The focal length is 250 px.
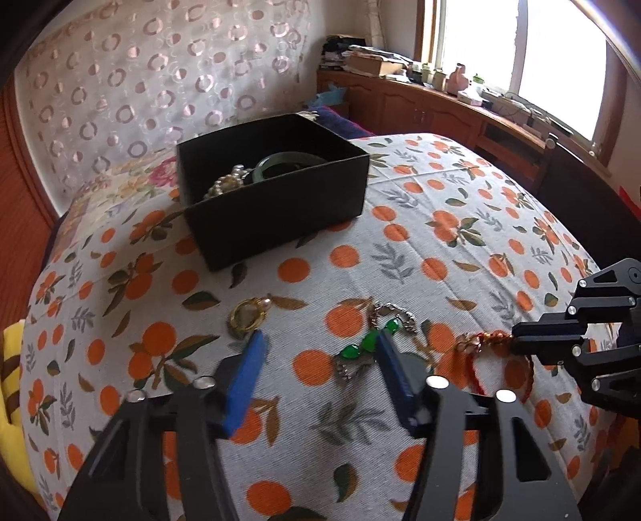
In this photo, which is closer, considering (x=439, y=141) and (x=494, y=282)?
(x=494, y=282)

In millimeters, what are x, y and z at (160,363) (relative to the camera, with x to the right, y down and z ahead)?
(-97, 54, 119)

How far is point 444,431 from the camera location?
51mm

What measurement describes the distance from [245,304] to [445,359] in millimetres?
124

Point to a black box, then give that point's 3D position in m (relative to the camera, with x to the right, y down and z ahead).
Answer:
(275, 208), at (-0.028, -0.040, 0.148)

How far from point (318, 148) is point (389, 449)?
0.23 m

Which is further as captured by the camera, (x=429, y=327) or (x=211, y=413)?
(x=429, y=327)

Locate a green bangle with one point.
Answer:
[292,160]

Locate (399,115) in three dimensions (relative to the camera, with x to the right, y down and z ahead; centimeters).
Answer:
(50.2, -100.3, 128.2)

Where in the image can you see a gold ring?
[248, 317]

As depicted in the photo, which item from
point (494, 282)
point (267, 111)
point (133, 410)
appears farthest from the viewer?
point (267, 111)

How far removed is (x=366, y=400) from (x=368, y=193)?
0.18 meters

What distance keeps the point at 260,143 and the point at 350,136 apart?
3.052 feet

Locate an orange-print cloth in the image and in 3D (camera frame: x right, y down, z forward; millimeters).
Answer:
[460, 248], at (116, -20, 180)

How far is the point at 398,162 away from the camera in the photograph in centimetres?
26.8

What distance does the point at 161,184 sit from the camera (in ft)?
2.49

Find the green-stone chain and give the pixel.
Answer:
(372,340)

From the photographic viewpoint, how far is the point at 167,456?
3.34 inches

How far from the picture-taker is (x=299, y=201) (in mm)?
154

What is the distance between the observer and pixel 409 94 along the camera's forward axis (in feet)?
3.71

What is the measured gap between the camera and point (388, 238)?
0.18 m

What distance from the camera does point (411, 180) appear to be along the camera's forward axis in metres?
0.24
